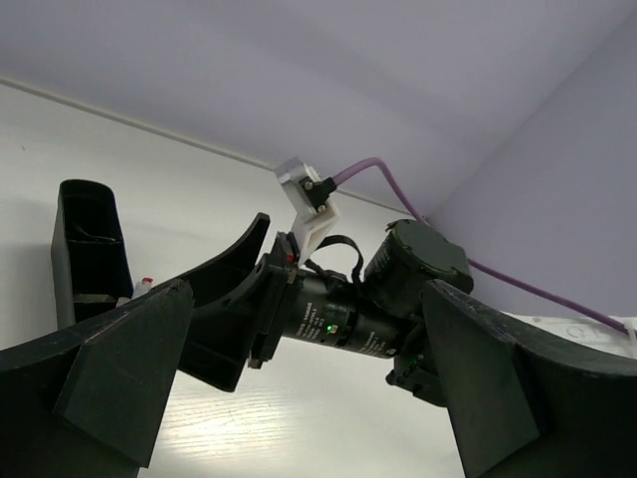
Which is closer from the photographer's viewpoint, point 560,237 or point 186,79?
point 186,79

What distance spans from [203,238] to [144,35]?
0.352 meters

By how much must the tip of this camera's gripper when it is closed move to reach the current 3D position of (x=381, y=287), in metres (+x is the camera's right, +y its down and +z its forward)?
(0.050, 0.015, 0.136)

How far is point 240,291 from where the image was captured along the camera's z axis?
0.260 meters

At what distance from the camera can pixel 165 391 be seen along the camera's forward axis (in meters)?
0.126

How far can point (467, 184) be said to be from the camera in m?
1.100

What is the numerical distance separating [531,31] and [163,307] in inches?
37.98

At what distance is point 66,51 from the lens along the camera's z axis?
0.618m

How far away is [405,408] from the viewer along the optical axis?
0.589m

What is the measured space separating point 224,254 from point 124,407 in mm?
232

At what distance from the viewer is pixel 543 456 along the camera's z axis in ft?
0.238

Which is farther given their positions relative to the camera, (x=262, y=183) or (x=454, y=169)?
(x=454, y=169)

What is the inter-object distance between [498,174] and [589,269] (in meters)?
0.331

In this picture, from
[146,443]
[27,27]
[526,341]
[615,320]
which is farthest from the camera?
[27,27]

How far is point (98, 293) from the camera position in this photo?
40.1cm

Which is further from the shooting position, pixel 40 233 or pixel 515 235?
pixel 515 235

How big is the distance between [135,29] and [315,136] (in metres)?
0.398

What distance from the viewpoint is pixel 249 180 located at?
30.25 inches

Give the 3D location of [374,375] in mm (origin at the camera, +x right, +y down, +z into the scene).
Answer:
(83, 202, 599)

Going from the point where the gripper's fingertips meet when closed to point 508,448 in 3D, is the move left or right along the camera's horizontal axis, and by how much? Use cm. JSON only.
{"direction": "right", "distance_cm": 4.7}

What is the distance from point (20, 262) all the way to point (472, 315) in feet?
1.578

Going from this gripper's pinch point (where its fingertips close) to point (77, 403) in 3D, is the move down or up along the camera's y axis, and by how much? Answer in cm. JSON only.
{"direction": "down", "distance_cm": 1.7}

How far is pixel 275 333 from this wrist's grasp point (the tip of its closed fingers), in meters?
0.140

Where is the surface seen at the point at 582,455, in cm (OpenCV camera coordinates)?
(4.3, 3.5, 6.4)

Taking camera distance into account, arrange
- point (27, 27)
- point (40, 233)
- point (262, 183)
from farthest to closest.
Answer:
point (262, 183)
point (27, 27)
point (40, 233)

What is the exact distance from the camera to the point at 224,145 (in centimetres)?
82.9

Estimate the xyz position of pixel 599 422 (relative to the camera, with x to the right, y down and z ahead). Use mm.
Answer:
(41, 26, 57)
